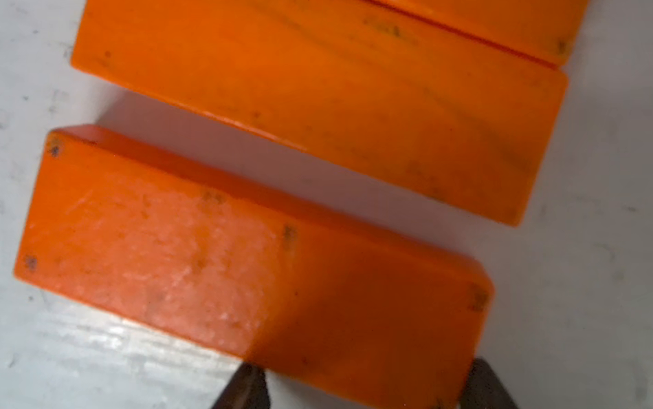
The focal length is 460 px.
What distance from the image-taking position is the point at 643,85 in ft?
0.29

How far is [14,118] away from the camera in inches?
4.20

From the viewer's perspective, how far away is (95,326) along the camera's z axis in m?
0.12

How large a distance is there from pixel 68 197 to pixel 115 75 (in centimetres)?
2.4

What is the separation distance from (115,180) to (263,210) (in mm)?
29

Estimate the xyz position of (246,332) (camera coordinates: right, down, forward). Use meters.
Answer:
(-0.015, 0.022, 0.096)

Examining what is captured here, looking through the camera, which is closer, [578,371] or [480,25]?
[480,25]

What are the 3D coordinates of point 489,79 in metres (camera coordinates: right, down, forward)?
(0.030, -0.021, 0.080)

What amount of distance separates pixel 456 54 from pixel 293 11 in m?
0.03

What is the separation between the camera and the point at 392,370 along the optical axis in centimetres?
9.4

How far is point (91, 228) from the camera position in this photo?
0.10m

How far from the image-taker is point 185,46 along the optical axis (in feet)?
0.28

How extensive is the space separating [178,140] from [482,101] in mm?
65

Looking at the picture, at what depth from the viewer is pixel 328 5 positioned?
8.0cm

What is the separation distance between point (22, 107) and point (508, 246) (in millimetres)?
111

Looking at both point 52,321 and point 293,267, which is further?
point 52,321

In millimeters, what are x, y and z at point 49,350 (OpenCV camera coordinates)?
(-62, 30, 118)

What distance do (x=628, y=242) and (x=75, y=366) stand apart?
0.13 meters

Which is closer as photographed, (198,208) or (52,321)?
(198,208)

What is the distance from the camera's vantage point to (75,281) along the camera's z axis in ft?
0.32

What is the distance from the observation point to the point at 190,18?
84 millimetres
